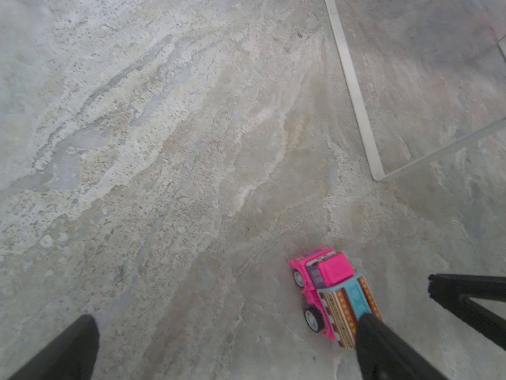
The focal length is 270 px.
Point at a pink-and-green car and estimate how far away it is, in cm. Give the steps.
Pixel: (335, 289)
Opposite edges: (304, 311), (367, 284)
Apparent size = sqrt((367 - 304)^2 + (311 - 284)^2) = 69 px
Real size: about 4.0 cm
Distance from the camera = focal length * real size / apparent size = 270 * 4.0 / 69 = 15.7 cm
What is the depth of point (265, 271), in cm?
16.8
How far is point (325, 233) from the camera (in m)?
0.19
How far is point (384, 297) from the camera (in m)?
0.19
